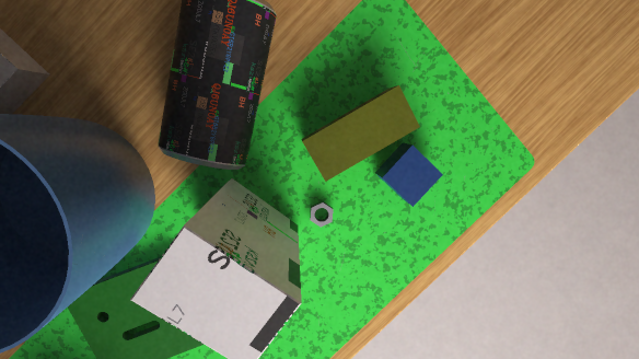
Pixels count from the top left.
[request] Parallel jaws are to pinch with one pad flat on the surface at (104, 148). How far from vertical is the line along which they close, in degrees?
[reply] 89 deg.
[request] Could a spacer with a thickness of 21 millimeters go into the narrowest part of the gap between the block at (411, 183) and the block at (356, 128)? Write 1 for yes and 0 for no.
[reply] 0
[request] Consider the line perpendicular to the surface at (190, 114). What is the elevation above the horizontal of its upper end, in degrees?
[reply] 76 deg.
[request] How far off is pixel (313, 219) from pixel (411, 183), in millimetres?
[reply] 91 millimeters.
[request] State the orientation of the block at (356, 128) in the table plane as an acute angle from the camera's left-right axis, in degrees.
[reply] 30 deg.
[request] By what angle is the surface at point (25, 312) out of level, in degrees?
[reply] 90 deg.
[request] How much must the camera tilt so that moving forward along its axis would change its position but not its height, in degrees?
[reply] 82 deg.
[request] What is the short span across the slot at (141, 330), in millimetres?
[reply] 9 millimeters.
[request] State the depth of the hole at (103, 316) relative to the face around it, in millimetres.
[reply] 10 millimeters.
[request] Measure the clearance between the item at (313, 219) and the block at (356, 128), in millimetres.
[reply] 22 millimeters.
